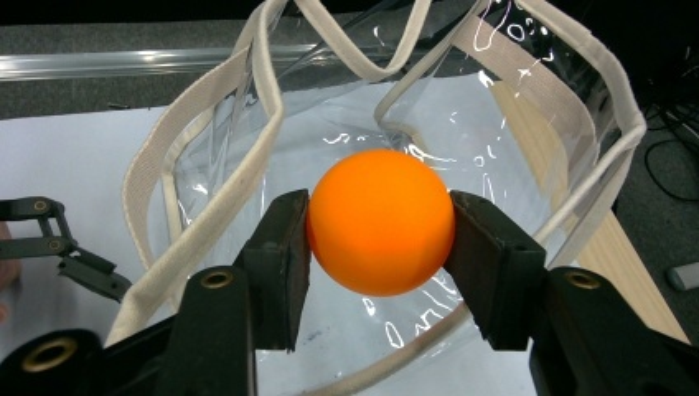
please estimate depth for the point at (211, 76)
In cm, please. Around 17.5 cm.
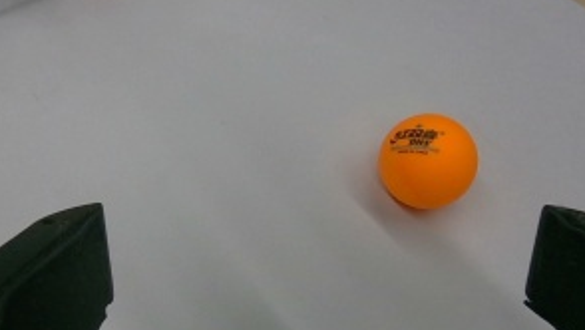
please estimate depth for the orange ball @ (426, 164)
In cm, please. Around 16.5 cm.
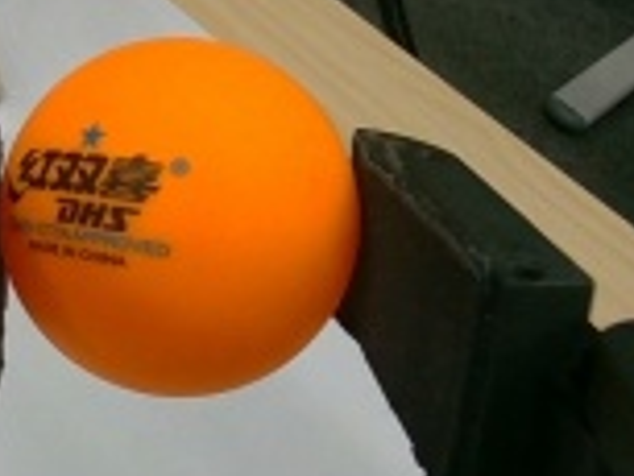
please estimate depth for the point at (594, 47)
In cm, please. Around 155.8 cm.
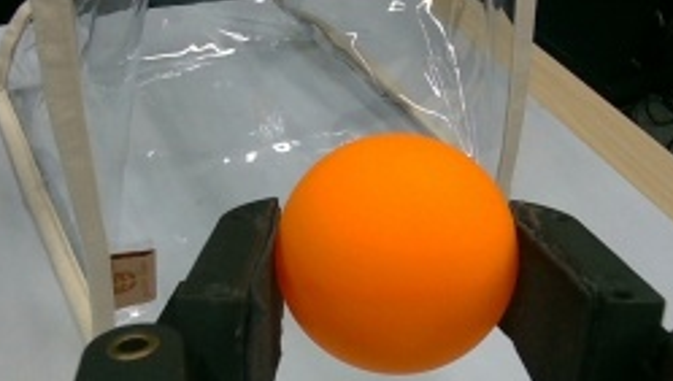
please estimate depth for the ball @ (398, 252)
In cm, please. Around 7.1 cm.
